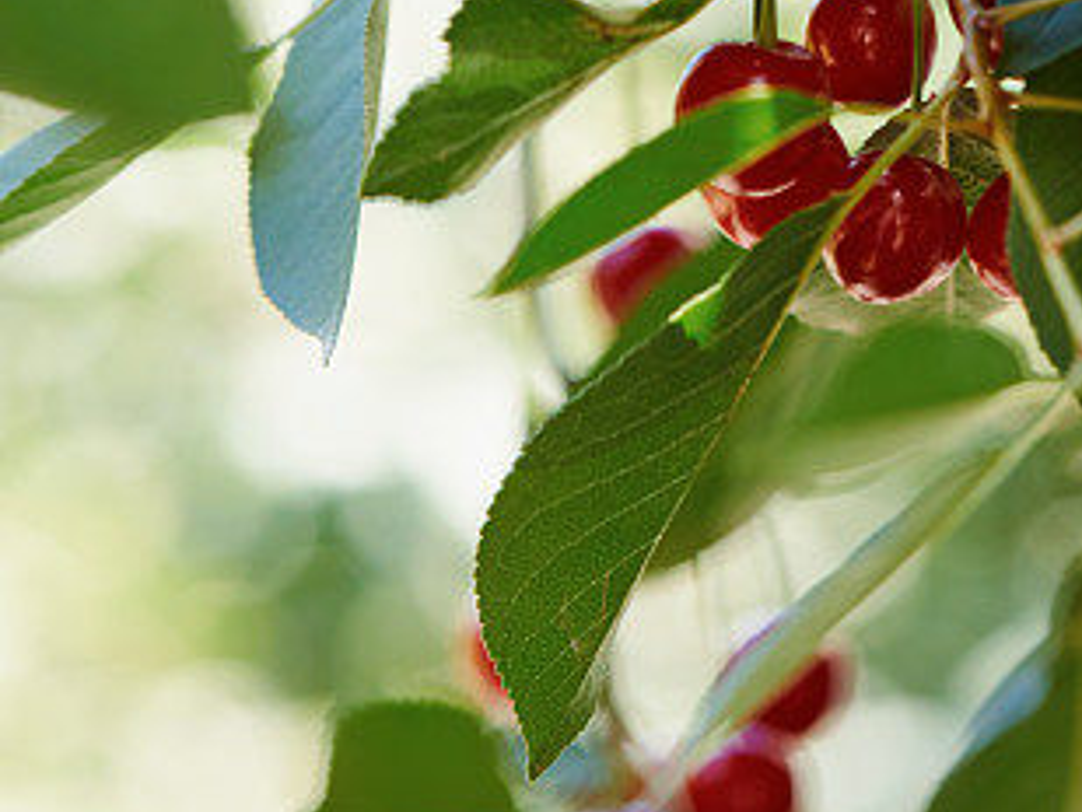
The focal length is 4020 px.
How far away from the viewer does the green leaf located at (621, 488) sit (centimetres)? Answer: 46.6
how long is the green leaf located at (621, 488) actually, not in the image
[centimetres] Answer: 6.4
